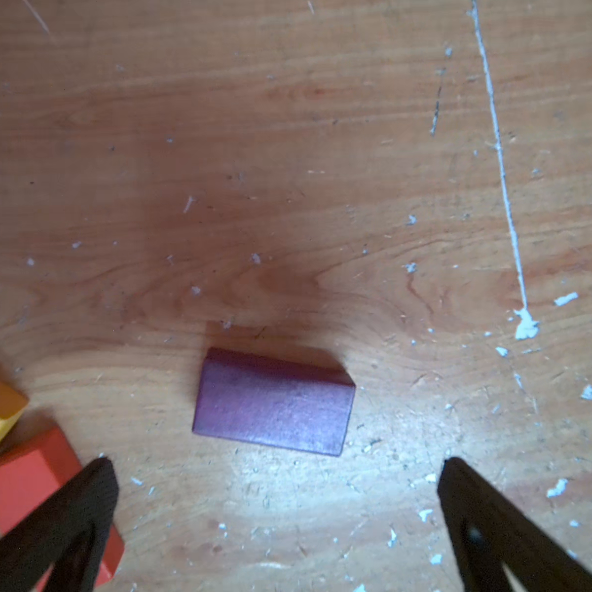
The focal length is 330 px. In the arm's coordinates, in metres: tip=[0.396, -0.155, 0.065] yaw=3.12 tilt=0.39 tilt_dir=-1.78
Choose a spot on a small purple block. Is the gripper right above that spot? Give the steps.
Small purple block: pixel (273, 401)
Going straight down, the gripper lands at: (269, 421)
Offset right in the picture ≈ 0.002 m
Offset up in the picture ≈ 0.007 m
Picture right, in the arm's axes = (cos(yaw), sin(yaw)) = (cos(3.12), sin(3.12)) = (-1.000, 0.022)
Picture up, in the arm's axes = (-sin(yaw), cos(yaw)) = (-0.022, -1.000)
Move = offset right · picture right + offset up · picture up = 0.002 · (-1.000, 0.022) + 0.007 · (-0.022, -1.000) = (-0.002, -0.007) m
New position = tip + move = (0.396, -0.155) + (-0.002, -0.007) = (0.394, -0.162) m
Distance to move = √((-0.002)² + (-0.007)²) = 0.007 m
Lined up (within 0.02 m)? 0.007 < 0.02, so yes
